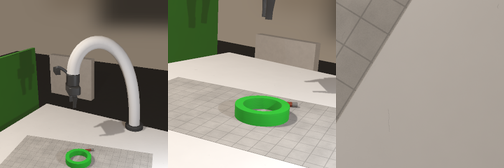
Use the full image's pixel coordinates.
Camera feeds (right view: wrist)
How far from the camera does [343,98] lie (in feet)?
1.036

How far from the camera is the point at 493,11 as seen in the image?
0.321 m

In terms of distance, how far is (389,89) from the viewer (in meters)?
0.318

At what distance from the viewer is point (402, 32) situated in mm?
317
